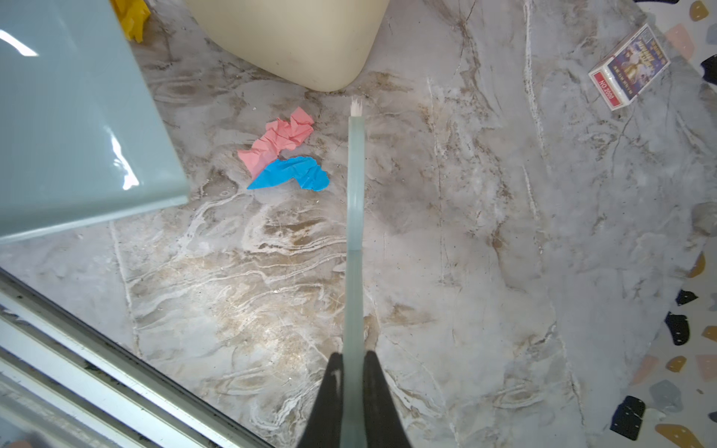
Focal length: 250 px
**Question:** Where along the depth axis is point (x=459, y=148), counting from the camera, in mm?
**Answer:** 308 mm.

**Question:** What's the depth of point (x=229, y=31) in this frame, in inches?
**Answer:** 8.5 in.

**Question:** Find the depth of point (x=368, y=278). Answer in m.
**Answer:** 0.291 m.

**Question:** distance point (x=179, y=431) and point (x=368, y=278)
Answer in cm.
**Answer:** 24.7 cm.

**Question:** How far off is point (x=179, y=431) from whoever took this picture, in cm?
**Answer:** 26.2 cm.

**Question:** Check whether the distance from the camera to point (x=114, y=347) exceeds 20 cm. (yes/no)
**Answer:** Yes.

